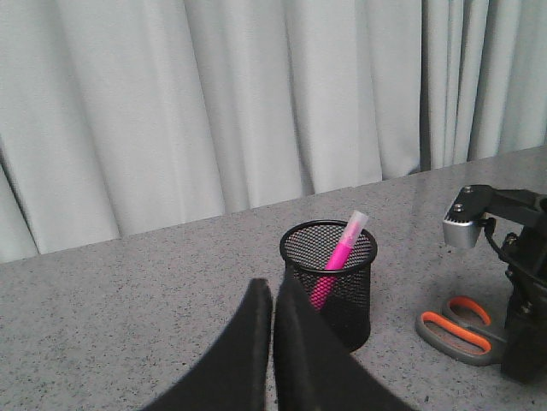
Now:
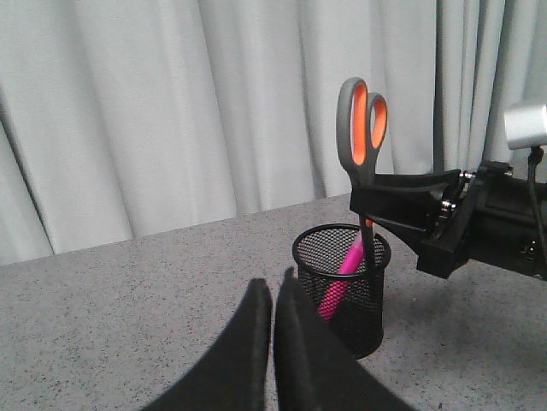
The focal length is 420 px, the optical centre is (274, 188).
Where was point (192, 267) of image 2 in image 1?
[180, 266]
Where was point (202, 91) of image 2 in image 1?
[188, 88]
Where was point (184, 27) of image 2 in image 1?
[168, 24]
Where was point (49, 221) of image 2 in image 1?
[34, 221]
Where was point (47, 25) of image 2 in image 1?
[29, 22]
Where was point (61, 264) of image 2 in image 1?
[47, 264]
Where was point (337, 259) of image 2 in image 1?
[324, 255]
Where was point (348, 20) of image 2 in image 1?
[334, 16]
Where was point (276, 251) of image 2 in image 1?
[264, 248]
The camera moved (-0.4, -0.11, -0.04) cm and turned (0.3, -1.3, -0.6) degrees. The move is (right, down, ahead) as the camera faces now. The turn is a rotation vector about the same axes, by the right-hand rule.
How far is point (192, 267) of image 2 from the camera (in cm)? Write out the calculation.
In image 1: (180, 266)
Lens distortion: small
Corrected for the turn = (180, 266) rotated by (-0.3, 1.3, 0.6) degrees = (189, 267)
Disparity in x = 189 - 192 = -3 px, too small to triangulate
Depth by eye ~ 54.8 cm
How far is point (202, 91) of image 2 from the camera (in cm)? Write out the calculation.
In image 1: (188, 88)
Lens distortion: small
Corrected for the turn = (188, 88) rotated by (-0.3, 1.3, 0.6) degrees = (199, 90)
Disparity in x = 199 - 202 = -3 px, too small to triangulate
Depth by eye ~ 56.3 cm
